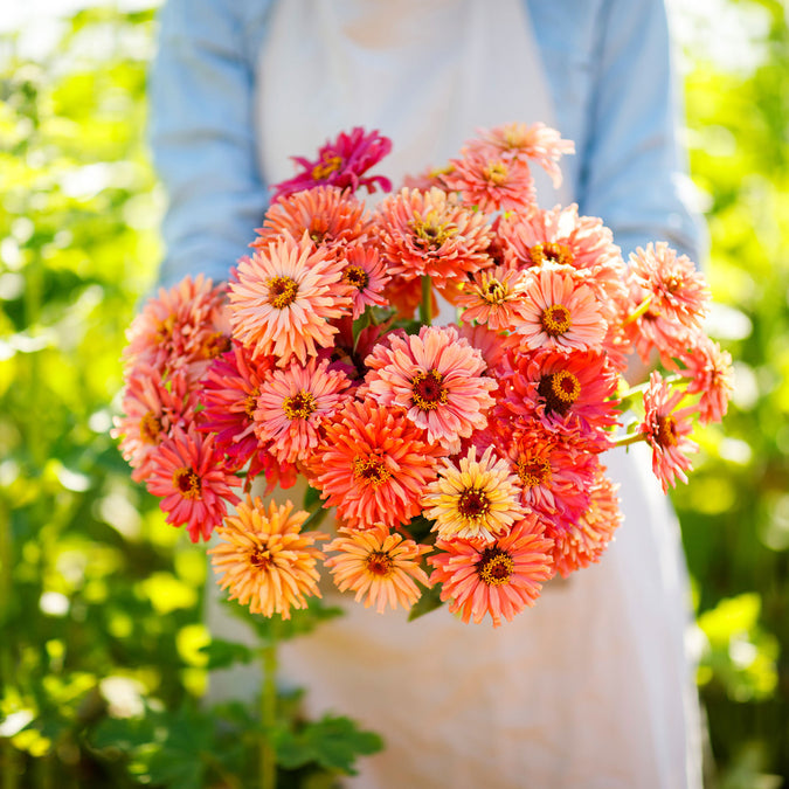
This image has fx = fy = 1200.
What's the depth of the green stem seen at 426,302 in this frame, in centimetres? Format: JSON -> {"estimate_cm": 82.3}
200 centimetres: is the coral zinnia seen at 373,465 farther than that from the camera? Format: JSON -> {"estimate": false}
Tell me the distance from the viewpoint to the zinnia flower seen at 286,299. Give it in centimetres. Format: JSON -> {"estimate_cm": 75.1}
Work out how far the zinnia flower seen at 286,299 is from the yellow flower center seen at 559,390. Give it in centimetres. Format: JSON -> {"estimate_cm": 17.9}
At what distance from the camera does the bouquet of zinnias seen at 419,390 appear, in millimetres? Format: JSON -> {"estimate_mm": 731}
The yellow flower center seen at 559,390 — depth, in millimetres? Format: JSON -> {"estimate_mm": 752}
